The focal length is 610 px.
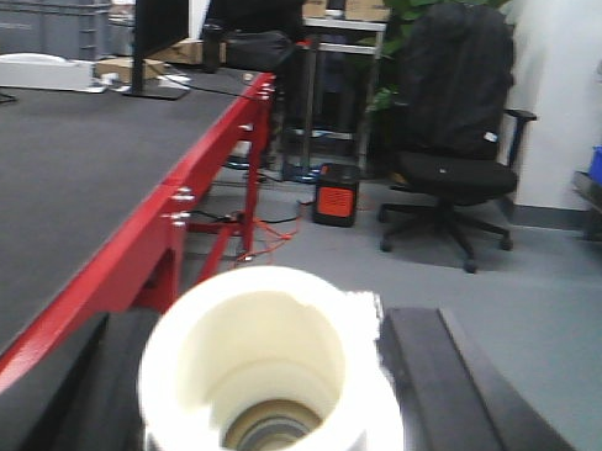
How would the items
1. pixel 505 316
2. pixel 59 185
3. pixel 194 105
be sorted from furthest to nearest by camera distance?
pixel 505 316 > pixel 194 105 > pixel 59 185

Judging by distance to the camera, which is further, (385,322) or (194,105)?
(194,105)

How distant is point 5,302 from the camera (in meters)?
0.69

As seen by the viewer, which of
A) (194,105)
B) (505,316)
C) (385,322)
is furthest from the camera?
(505,316)

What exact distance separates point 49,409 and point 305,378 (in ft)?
0.15

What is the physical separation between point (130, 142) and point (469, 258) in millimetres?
2898

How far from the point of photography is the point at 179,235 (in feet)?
3.86

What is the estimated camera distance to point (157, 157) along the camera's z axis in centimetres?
131.4

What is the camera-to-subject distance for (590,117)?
4.49 meters

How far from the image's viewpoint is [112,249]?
852mm

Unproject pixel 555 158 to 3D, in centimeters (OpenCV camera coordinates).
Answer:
(185.4, -49.8, 458.4)

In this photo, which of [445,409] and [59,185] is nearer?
[445,409]

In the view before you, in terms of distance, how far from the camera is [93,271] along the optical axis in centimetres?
78.7

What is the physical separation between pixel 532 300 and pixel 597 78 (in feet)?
5.91

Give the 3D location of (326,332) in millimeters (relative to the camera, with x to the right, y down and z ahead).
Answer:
(4, 18, 107)

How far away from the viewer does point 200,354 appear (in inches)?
4.18

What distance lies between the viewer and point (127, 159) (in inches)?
49.57

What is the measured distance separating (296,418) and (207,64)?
2.86 metres

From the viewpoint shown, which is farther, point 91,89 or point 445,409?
point 91,89

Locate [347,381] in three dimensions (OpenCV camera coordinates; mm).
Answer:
(7, 24, 97)

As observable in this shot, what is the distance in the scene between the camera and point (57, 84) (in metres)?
1.93

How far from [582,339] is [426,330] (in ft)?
11.56
